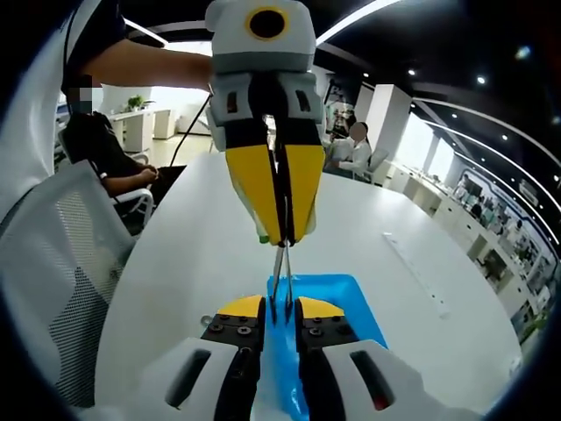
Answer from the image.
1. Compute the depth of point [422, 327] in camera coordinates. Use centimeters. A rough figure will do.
It's roughly 22 cm from the lens.
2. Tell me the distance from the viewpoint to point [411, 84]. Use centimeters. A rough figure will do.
Close to 245 cm.
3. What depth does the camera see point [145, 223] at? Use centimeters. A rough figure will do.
About 63 cm from the camera.
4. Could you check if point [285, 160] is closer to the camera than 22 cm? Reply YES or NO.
YES.
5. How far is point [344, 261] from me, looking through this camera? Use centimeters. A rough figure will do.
Roughly 34 cm from the viewpoint.
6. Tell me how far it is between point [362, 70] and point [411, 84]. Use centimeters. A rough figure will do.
About 114 cm apart.
